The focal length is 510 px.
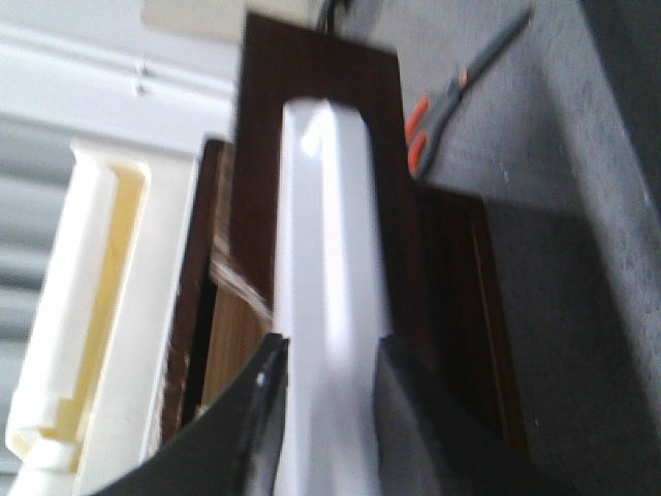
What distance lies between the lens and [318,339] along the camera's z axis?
0.432ft

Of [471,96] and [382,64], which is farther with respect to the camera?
[471,96]

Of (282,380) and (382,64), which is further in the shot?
(382,64)

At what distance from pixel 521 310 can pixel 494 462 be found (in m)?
0.272

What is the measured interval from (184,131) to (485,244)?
0.783m

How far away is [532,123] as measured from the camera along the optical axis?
13.63 inches

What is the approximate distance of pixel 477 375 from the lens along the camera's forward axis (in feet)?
1.008

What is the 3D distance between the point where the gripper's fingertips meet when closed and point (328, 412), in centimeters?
1.1

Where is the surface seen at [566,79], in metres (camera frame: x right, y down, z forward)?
(0.148, -0.093, 0.322)

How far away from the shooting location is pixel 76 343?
257mm

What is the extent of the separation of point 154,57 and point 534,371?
1001 millimetres

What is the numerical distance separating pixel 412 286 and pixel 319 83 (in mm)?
102

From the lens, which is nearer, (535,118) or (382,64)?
(382,64)

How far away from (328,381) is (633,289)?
19.2 centimetres

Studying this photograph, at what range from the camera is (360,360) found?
128mm

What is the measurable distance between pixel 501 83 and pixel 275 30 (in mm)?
224

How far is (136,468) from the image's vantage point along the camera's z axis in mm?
65

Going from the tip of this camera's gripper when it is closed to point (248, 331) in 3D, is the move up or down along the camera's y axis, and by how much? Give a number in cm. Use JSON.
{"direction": "down", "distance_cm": 2.2}

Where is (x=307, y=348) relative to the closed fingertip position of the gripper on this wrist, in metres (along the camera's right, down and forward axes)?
(-0.006, -0.002, 0.013)

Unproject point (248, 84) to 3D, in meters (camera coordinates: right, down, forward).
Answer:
(-0.034, -0.059, 0.209)

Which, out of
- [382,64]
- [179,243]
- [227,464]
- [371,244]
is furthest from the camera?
[179,243]

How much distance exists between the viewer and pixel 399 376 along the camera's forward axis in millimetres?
104

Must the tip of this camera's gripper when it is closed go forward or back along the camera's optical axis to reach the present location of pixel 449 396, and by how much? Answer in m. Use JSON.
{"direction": "back", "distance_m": 0.030}

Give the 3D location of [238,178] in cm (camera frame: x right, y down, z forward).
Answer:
(-3.4, -1.8, 18.4)

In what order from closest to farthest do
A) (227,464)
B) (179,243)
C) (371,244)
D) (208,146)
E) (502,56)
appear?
(227,464)
(371,244)
(179,243)
(208,146)
(502,56)

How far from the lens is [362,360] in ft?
0.420

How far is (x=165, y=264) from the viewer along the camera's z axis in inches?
11.31
